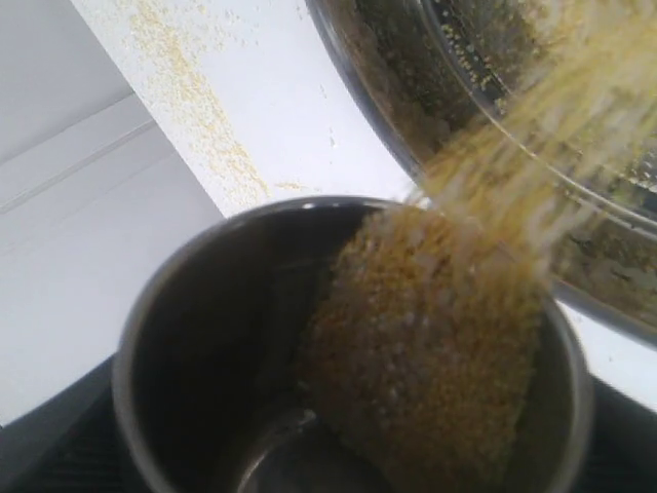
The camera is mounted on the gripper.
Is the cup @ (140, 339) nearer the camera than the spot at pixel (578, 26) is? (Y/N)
Y
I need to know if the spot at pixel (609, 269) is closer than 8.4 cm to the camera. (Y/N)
N
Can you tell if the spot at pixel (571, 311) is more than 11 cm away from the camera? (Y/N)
Y
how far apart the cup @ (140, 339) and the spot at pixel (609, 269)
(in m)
Best guess: 0.136 m.
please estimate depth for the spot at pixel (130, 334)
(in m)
0.083 m or so.
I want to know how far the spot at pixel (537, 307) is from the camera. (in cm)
Depth: 8.8 cm.
